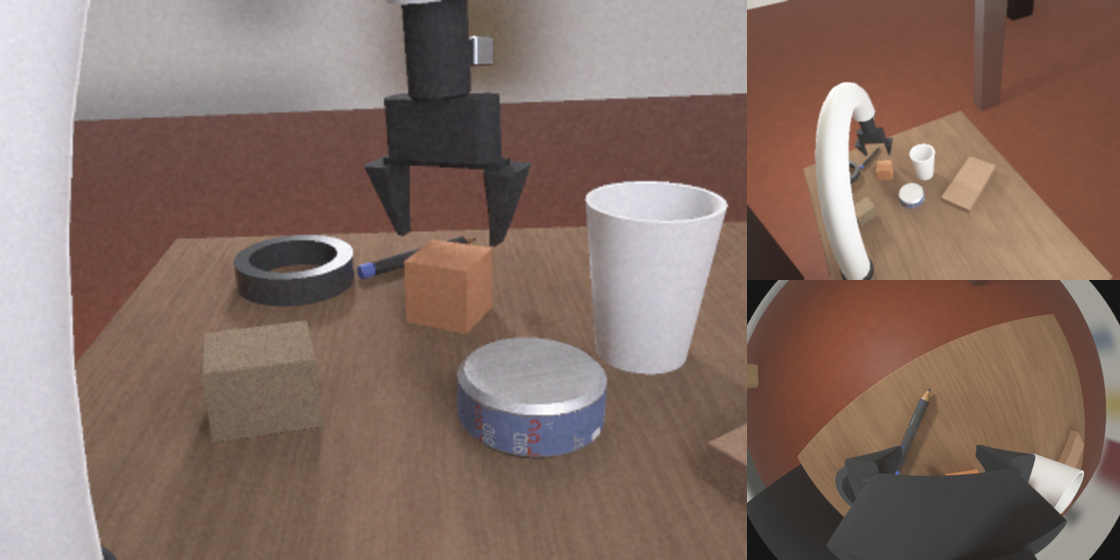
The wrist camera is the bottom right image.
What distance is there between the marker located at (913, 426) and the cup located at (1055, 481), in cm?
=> approximately 20.6 centimeters
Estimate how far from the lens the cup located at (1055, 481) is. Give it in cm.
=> approximately 10.4 centimeters
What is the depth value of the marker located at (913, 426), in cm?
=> approximately 15.2 centimeters
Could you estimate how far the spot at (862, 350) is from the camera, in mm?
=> approximately 764 millimeters
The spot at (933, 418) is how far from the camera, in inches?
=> approximately 6.5 inches
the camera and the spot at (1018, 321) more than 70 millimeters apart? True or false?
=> true
